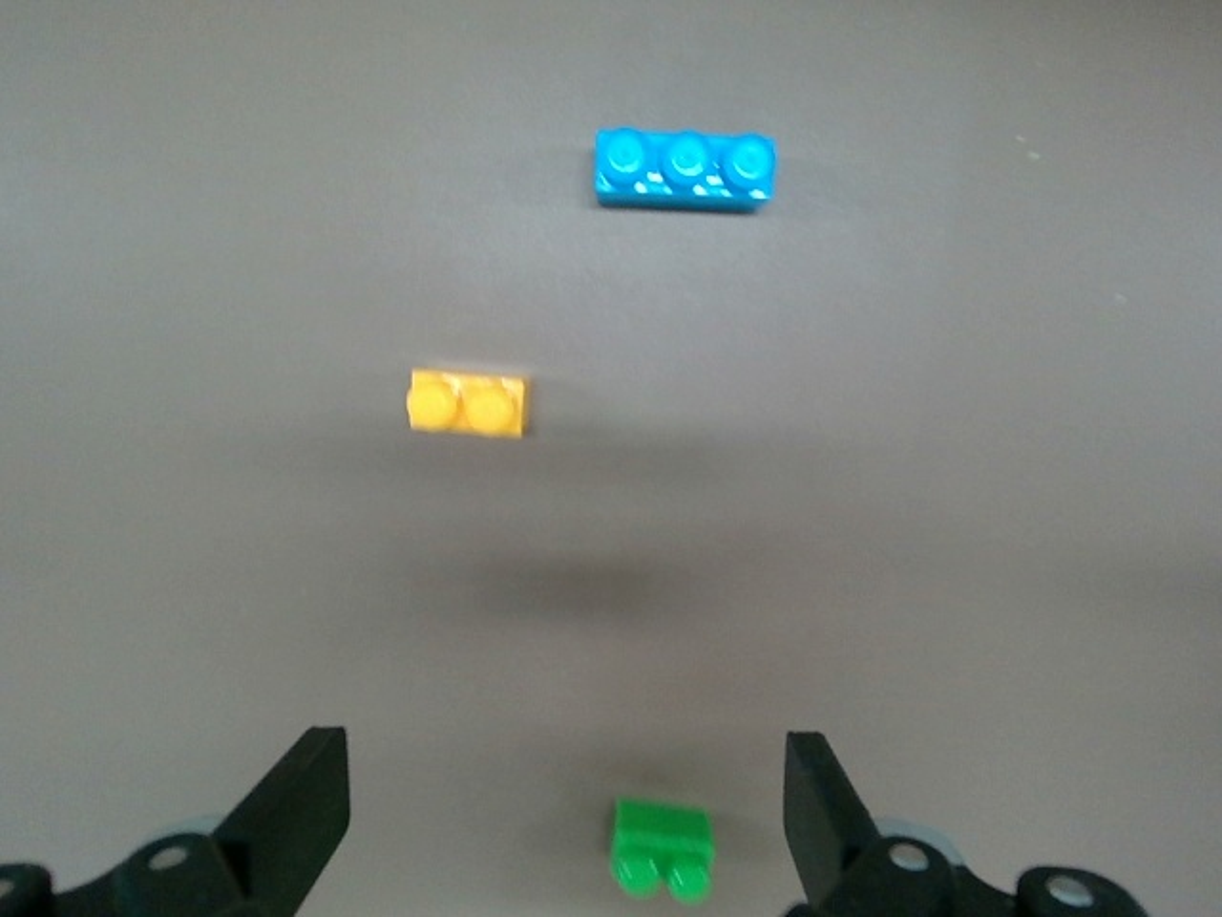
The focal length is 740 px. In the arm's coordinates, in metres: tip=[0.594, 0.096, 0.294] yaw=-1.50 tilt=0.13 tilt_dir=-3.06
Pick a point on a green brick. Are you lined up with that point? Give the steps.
Green brick: pixel (659, 841)
Going straight down, the gripper lands at: (599, 462)
Error right in the picture ~ 0.034 m
Error up in the picture ~ -0.241 m
Picture right, in the arm's axes = (cos(yaw), sin(yaw)) = (cos(-1.50), sin(-1.50)) = (0.071, -0.997)
Picture up, in the arm's axes = (-sin(yaw), cos(yaw)) = (0.997, 0.071)
Move = error right * picture right + error up * picture up = 0.034 * (0.071, -0.997) + (-0.241) * (0.997, 0.071) = (-0.238, -0.051) m
New position = tip + move = (0.594, 0.096) + (-0.238, -0.051) = (0.356, 0.045) m
Distance to move = sqrt((-0.238)**2 + (-0.051)**2) = 0.243 m
Lined up (within 0.02 m)? 0.243 >= 0.02, so no
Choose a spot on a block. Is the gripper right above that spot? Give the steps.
Block: pixel (684, 170)
Going straight down, the gripper lands at: (599, 462)
Error right in the picture ~ 0.048 m
Error up in the picture ~ 0.161 m
Picture right, in the arm's axes = (cos(yaw), sin(yaw)) = (cos(-1.50), sin(-1.50)) = (0.071, -0.997)
Picture up, in the arm's axes = (-sin(yaw), cos(yaw)) = (0.997, 0.071)
Move = error right * picture right + error up * picture up = 0.048 * (0.071, -0.997) + 0.161 * (0.997, 0.071) = (0.164, -0.036) m
New position = tip + move = (0.594, 0.096) + (0.164, -0.036) = (0.758, 0.060) m
Distance to move = sqrt(0.164**2 + (-0.036)**2) = 0.168 m
Lined up (within 0.02 m)? 0.168 >= 0.02, so no
